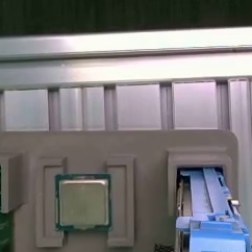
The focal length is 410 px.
1. Planning a pinch grasp: is the processor @ (82, 201) narrower than the 0.015 m finger gap? Yes or no?
no
